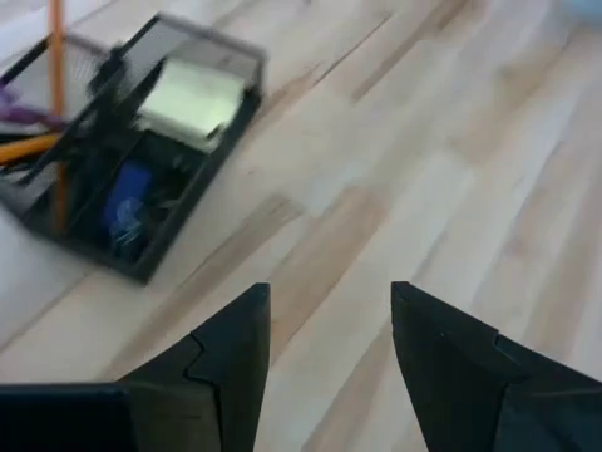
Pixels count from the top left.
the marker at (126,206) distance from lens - 27.9cm
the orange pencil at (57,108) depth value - 25.1cm
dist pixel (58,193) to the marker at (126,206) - 4.3cm
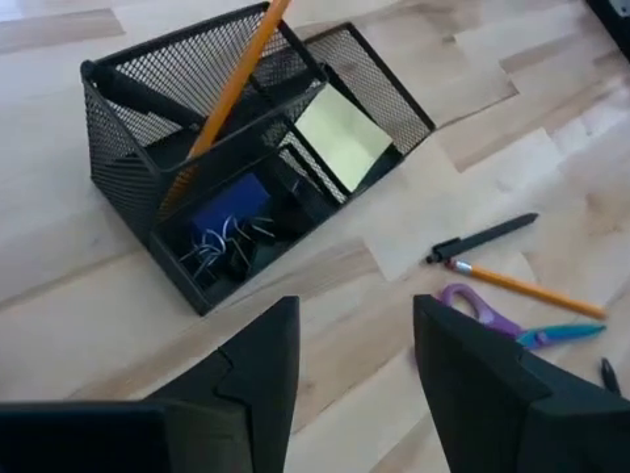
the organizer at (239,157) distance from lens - 24.0cm
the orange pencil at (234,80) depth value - 22.0cm
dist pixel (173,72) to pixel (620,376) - 43.1cm
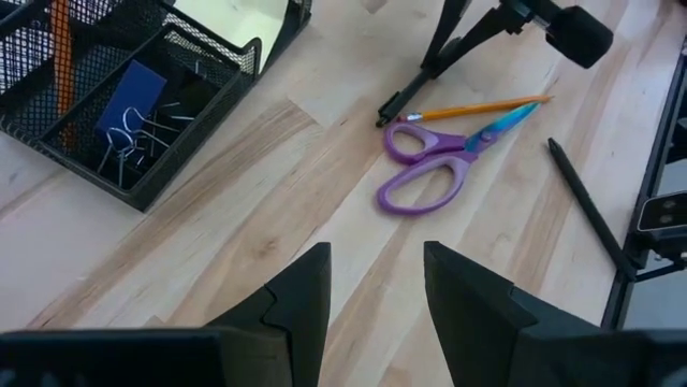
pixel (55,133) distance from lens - 17.8cm
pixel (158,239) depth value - 20.9cm
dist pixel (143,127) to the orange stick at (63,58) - 4.8cm
